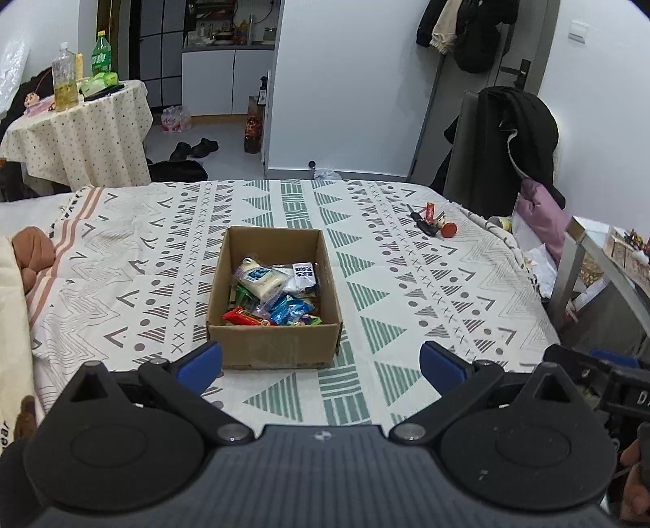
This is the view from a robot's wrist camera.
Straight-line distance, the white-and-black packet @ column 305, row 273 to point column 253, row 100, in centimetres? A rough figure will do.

Roughly 208 cm

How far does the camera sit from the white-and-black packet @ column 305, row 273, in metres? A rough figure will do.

Roughly 0.43 m

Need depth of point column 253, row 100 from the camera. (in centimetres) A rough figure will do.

Roughly 198 cm

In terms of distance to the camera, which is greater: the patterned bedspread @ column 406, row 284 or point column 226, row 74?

Point column 226, row 74

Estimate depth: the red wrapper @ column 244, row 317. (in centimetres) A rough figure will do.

Roughly 37 cm

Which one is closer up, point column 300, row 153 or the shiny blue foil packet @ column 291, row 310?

The shiny blue foil packet @ column 291, row 310

